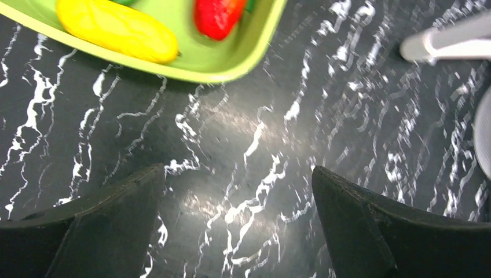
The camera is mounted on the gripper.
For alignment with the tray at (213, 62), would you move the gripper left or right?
left
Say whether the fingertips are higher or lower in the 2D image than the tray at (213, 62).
lower
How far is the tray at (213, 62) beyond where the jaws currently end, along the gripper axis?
~18.9 cm
